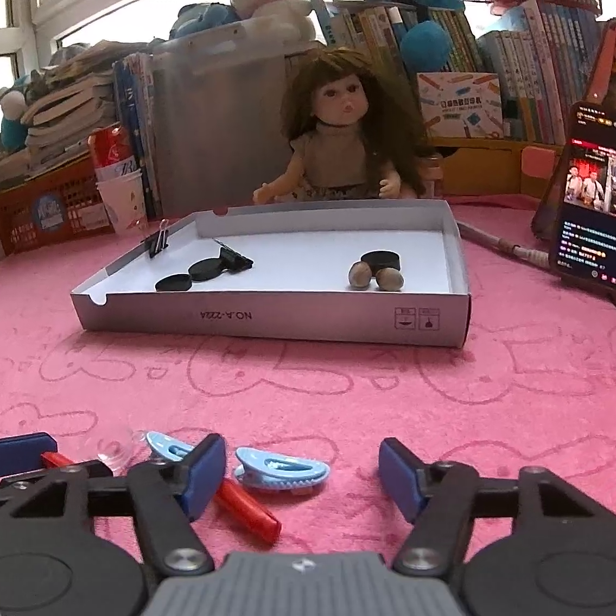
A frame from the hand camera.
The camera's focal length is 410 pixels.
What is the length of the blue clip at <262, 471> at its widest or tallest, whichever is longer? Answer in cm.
3.5 cm
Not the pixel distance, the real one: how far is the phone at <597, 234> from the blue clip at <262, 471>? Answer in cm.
31.0 cm
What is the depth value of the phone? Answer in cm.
25.9 cm
